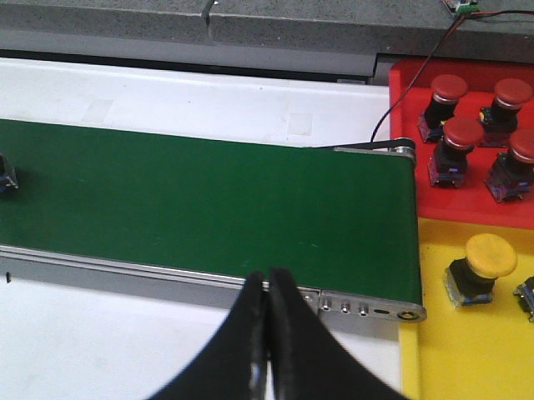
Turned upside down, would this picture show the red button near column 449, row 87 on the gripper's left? yes
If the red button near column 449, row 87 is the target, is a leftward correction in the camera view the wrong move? yes
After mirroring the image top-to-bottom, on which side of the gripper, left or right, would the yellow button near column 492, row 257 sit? right
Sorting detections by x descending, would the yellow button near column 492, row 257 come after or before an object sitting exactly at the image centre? before
